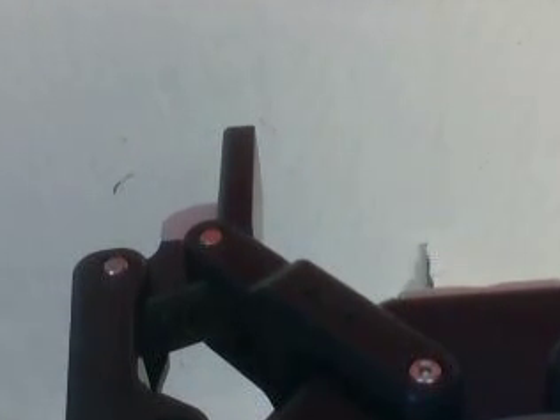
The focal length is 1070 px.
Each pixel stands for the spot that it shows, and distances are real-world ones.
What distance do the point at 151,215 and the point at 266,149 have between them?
0.229ft

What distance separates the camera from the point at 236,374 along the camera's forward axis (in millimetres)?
601

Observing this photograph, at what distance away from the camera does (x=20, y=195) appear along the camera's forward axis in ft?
1.742

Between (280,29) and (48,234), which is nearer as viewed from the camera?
(280,29)

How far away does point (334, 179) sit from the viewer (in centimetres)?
52.2

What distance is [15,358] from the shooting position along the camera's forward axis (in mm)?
598

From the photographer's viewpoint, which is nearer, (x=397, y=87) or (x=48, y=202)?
(x=397, y=87)

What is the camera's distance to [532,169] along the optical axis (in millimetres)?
517

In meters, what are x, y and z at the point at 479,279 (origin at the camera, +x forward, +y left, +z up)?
(0.557, -0.104, -0.036)

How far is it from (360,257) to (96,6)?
181 millimetres

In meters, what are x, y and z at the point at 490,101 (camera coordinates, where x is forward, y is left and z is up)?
(0.496, -0.096, 0.049)

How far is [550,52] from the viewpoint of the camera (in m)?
0.480

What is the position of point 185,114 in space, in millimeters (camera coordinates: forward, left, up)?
(502, 44, 44)

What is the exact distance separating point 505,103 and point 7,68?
8.83 inches

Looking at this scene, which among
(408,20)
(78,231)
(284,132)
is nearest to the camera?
(408,20)

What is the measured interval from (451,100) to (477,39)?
0.103ft

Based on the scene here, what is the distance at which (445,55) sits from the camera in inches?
18.98

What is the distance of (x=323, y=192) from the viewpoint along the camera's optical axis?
0.527 meters

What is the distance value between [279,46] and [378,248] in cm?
12.4

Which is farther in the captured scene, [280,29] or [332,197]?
[332,197]

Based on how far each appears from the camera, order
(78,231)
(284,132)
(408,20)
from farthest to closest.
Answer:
(78,231) → (284,132) → (408,20)

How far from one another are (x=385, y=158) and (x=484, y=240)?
0.072m

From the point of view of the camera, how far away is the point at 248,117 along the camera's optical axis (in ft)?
1.648
